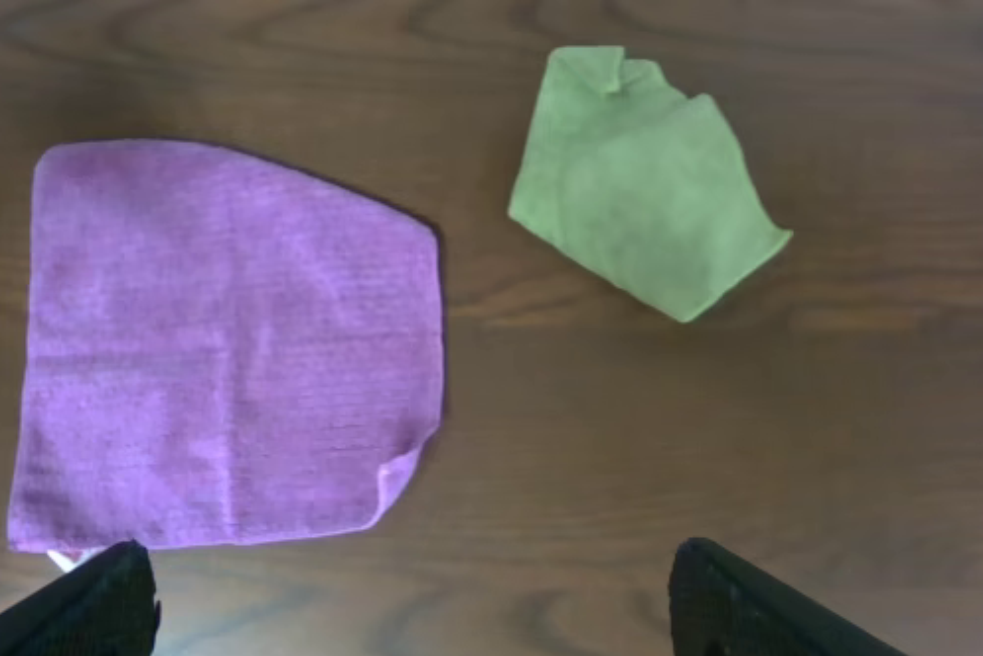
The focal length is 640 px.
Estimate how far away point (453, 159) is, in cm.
49.3
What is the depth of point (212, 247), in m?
0.469
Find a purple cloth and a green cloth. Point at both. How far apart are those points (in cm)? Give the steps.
Purple cloth: pixel (235, 384), depth ≈ 44.3 cm
Green cloth: pixel (634, 190), depth ≈ 45.4 cm
Gap across the image ≈ 31.2 cm
Depth gap = 45.4 − 44.3 = 1.1 cm
Straight-line distance = √(gap across the image² + depth gap²) = √(31.2² + 1.1²) = 31.2 cm
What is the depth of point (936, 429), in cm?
44.6
